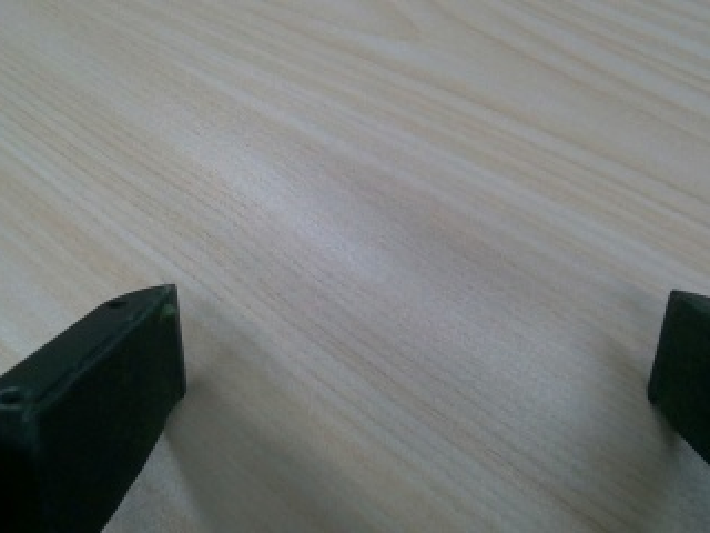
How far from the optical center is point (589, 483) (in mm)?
89

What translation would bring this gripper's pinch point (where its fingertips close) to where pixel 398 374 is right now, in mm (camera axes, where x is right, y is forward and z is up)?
(-3, -12, -16)

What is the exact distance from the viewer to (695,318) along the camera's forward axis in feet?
0.243

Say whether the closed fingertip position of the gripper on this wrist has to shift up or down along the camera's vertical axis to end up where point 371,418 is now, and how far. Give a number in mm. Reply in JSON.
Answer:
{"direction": "down", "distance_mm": 24}

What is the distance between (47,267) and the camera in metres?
0.113

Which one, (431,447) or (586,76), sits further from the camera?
(586,76)

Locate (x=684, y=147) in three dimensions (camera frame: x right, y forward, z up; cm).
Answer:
(8.7, 12.5, 3.2)

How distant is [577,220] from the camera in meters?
0.115

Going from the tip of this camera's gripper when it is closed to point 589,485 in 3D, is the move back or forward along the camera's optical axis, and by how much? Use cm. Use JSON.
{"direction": "back", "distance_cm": 2.3}

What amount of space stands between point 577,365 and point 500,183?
0.048 m

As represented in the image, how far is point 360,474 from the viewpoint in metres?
0.091

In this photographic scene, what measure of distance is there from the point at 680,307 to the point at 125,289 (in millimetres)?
109

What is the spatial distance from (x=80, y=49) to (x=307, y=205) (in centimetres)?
9.1

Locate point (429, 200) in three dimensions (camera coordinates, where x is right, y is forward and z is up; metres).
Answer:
(0.018, 0.119, 0.016)

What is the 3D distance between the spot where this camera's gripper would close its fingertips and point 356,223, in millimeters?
21

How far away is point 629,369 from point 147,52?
0.504ft

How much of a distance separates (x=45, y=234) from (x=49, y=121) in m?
0.037

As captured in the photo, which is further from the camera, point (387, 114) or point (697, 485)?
point (387, 114)

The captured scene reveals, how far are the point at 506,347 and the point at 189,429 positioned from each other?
2.63 inches

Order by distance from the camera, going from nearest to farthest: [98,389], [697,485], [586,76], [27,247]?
[98,389] < [697,485] < [27,247] < [586,76]

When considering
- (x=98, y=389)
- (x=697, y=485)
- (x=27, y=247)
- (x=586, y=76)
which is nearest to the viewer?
(x=98, y=389)

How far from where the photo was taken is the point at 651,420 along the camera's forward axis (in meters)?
0.094

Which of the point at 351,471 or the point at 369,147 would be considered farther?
the point at 369,147

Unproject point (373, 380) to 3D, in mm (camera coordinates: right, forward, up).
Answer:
(4, 99, -23)

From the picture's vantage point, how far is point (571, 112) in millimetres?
131

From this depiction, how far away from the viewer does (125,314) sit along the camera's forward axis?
68 millimetres

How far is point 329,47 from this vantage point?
14.4 cm
